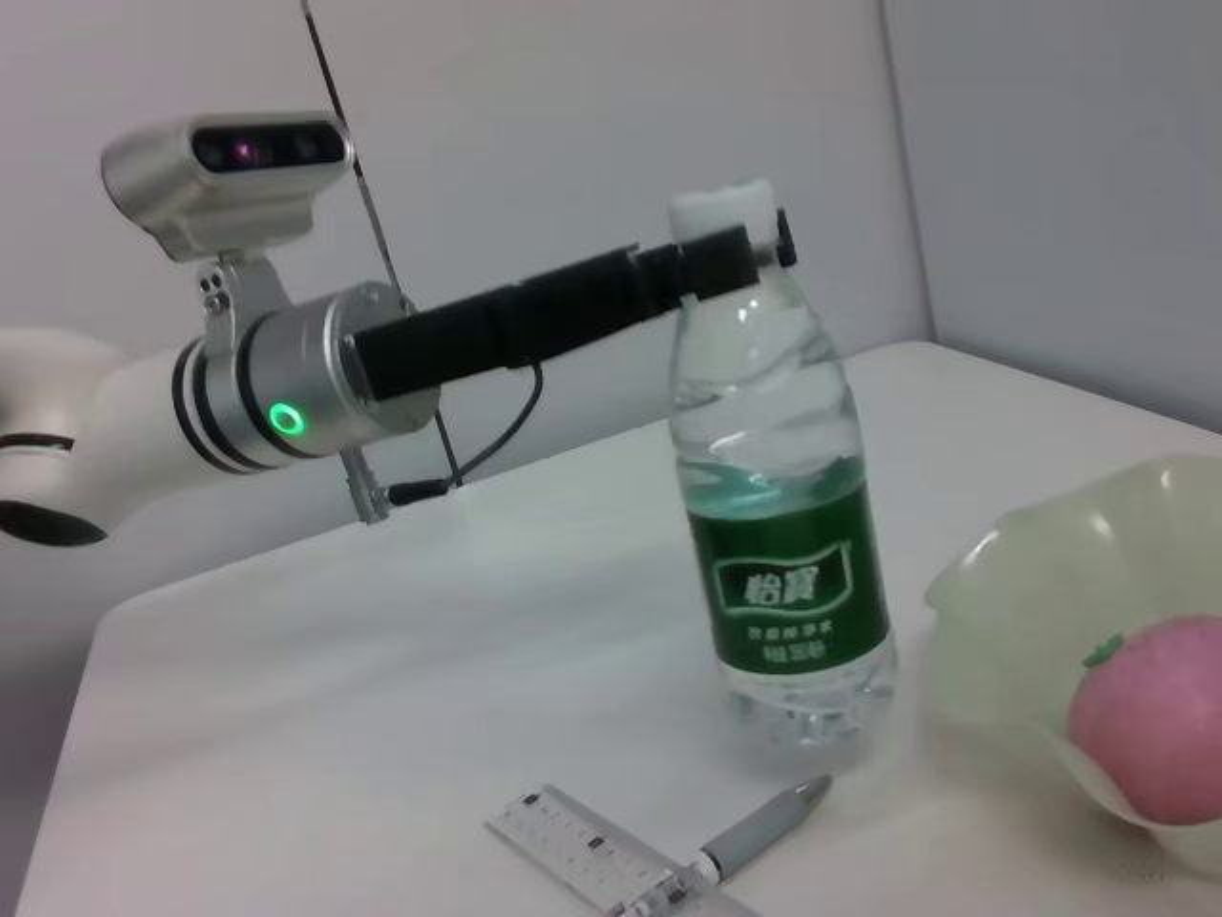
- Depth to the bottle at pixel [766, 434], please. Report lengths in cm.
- 35.9 centimetres
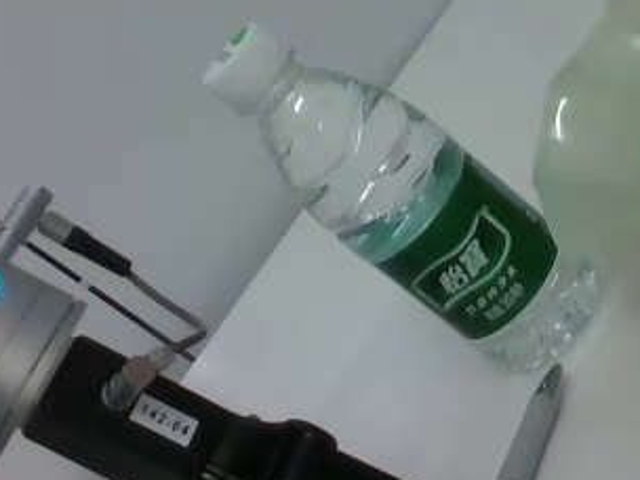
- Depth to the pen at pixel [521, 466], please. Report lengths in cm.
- 46.6 centimetres
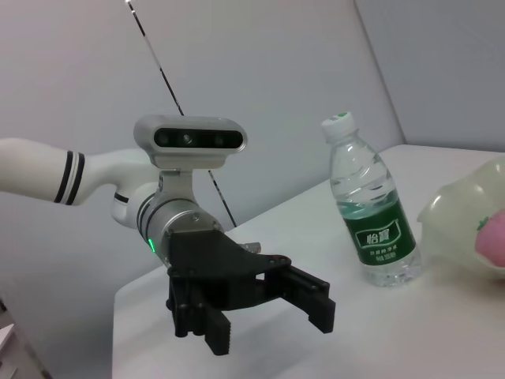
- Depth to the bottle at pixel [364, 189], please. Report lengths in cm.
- 45.7 centimetres
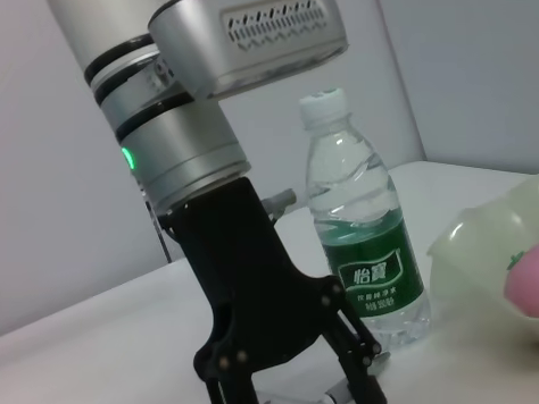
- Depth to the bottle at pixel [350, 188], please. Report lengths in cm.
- 44.6 centimetres
